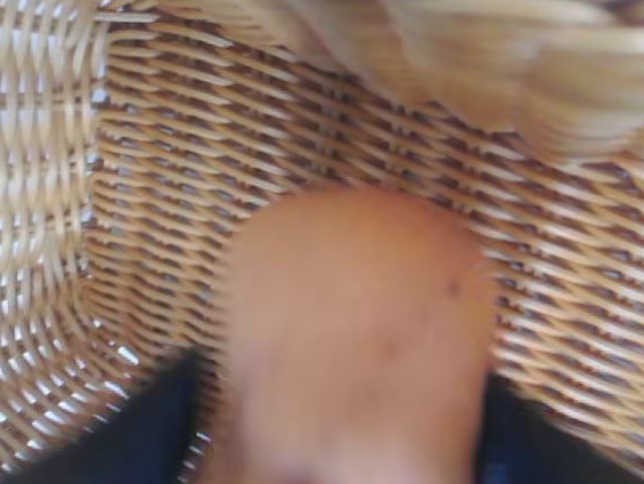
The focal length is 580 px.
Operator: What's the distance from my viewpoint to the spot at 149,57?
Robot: 17.0 cm
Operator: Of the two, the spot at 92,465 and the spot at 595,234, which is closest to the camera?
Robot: the spot at 92,465
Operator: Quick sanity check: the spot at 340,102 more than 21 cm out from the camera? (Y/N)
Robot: N
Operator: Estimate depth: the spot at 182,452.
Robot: 11.3 cm
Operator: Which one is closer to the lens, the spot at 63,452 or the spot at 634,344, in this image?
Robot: the spot at 63,452
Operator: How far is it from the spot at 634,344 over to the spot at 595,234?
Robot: 3.1 cm
